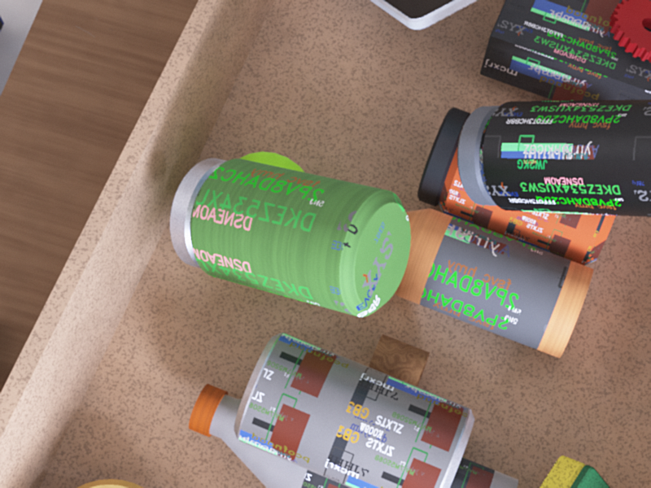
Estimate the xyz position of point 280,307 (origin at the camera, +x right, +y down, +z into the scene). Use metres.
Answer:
(-0.030, 0.041, 0.858)

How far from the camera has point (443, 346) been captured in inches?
33.39

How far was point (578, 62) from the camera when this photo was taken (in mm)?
856

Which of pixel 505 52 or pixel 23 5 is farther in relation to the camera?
pixel 23 5

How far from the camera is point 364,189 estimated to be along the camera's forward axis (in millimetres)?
716

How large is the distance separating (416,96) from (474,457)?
0.837ft

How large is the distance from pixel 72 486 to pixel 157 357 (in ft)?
0.320

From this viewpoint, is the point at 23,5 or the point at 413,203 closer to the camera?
the point at 413,203

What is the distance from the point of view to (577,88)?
87.1cm

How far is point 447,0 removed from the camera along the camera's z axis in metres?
0.837

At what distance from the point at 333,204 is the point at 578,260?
0.202 m

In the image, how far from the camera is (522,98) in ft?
2.983

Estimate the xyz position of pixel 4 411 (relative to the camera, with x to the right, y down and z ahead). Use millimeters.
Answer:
(-176, 92, 716)

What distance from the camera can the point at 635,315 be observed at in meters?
0.854

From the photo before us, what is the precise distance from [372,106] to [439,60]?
0.060 m

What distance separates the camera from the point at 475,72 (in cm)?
91.6
